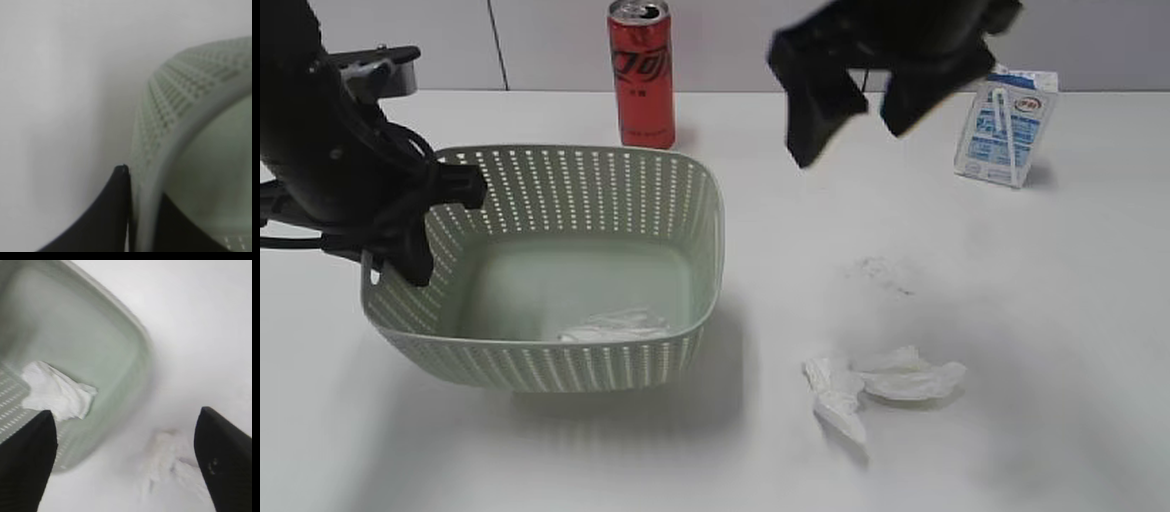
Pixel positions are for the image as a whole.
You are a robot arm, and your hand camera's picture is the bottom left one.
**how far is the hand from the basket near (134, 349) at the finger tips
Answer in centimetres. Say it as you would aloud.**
seventeen centimetres

